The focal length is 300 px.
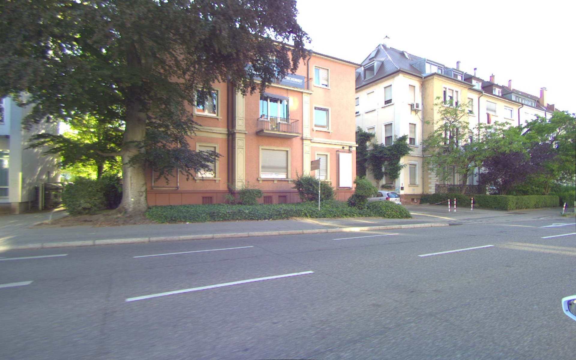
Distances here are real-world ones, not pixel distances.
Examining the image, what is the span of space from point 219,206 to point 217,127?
21.0ft

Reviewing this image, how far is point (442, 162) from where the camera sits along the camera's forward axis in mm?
23272

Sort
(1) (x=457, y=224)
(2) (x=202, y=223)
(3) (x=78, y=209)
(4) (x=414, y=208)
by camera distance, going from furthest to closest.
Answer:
1. (4) (x=414, y=208)
2. (3) (x=78, y=209)
3. (1) (x=457, y=224)
4. (2) (x=202, y=223)

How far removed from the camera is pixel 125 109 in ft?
42.1

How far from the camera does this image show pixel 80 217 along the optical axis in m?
12.3

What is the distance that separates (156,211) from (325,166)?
13436 millimetres

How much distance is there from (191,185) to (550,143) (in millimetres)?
30238

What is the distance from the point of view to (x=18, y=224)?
36.2ft

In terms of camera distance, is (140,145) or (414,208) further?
(414,208)

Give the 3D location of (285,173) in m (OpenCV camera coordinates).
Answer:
(-0.31, -0.58, 20.48)

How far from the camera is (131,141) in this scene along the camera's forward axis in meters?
12.9

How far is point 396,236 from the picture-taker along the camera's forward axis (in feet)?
30.4

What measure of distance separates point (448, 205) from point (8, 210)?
25828 mm

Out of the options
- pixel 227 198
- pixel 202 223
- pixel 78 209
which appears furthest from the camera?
pixel 227 198

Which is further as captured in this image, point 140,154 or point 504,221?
point 504,221

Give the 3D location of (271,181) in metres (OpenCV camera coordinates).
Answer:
(-1.29, -0.06, 19.74)

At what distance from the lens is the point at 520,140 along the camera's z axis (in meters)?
26.4

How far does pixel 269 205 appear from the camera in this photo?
15.2m

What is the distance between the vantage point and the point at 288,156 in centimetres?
2043

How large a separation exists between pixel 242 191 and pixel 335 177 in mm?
9170

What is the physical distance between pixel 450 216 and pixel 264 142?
11926mm

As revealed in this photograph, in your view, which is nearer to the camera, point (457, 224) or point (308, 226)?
point (308, 226)

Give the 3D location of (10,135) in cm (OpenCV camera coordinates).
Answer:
(-1447, -234, 1525)
